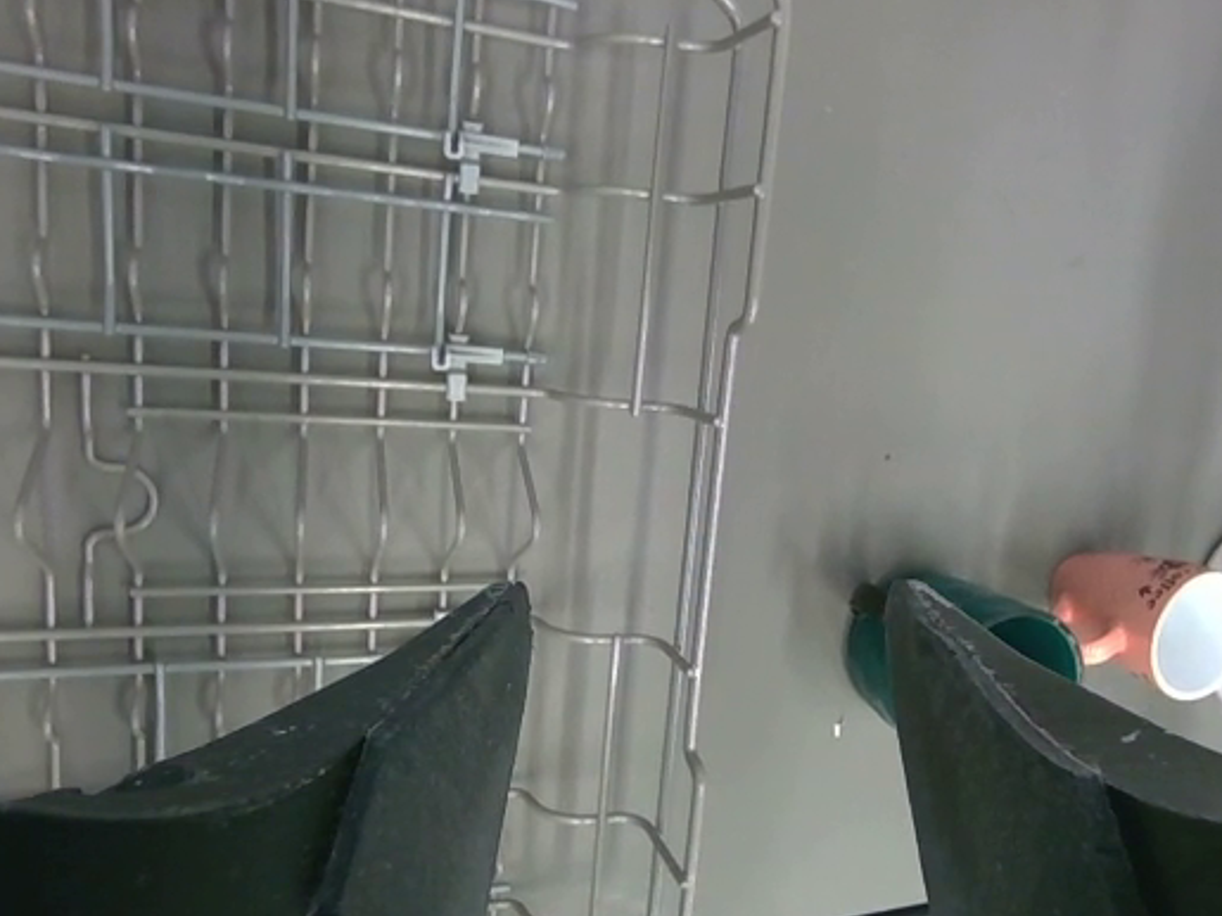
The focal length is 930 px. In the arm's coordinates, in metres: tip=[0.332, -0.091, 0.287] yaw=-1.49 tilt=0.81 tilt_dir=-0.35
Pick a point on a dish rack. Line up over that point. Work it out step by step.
Dish rack: at (347, 236)
Going straight down, the gripper lands at: (455, 444)
Offset right in the picture ~ -0.039 m
Offset up in the picture ~ 0.085 m
Picture right, in the arm's axes = (cos(yaw), sin(yaw)) = (cos(-1.49), sin(-1.49)) = (0.081, -0.997)
Picture up, in the arm's axes = (-sin(yaw), cos(yaw)) = (0.997, 0.081)
Move = offset right * picture right + offset up * picture up = -0.039 * (0.081, -0.997) + 0.085 * (0.997, 0.081) = (0.082, 0.046) m
Goal = tip + move = (0.332, -0.091) + (0.082, 0.046) = (0.414, -0.045) m
Distance to move = sqrt(0.082**2 + 0.046**2) = 0.094 m
Lined up already (within 0.02 m)? 0.094 >= 0.02, so no
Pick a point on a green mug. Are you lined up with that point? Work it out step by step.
Green mug: at (1012, 613)
Going straight down, the gripper lands at: (455, 444)
Offset right in the picture ~ 0.241 m
Offset up in the picture ~ -0.083 m
Picture right, in the arm's axes = (cos(yaw), sin(yaw)) = (cos(-1.49), sin(-1.49)) = (0.081, -0.997)
Picture up, in the arm's axes = (-sin(yaw), cos(yaw)) = (0.997, 0.081)
Move = offset right * picture right + offset up * picture up = 0.241 * (0.081, -0.997) + (-0.083) * (0.997, 0.081) = (-0.063, -0.247) m
Goal = tip + move = (0.332, -0.091) + (-0.063, -0.247) = (0.269, -0.338) m
Distance to move = sqrt((-0.063)**2 + (-0.247)**2) = 0.255 m
Lined up (within 0.02 m)? 0.255 >= 0.02, so no
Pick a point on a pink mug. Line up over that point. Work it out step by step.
Pink mug: at (1170, 620)
Going straight down, the gripper lands at: (455, 444)
Offset right in the picture ~ 0.336 m
Offset up in the picture ~ -0.095 m
Picture right, in the arm's axes = (cos(yaw), sin(yaw)) = (cos(-1.49), sin(-1.49)) = (0.081, -0.997)
Picture up, in the arm's axes = (-sin(yaw), cos(yaw)) = (0.997, 0.081)
Move = offset right * picture right + offset up * picture up = 0.336 * (0.081, -0.997) + (-0.095) * (0.997, 0.081) = (-0.067, -0.343) m
Goal = tip + move = (0.332, -0.091) + (-0.067, -0.343) = (0.265, -0.434) m
Distance to move = sqrt((-0.067)**2 + (-0.343)**2) = 0.349 m
Lined up already (within 0.02 m)? 0.349 >= 0.02, so no
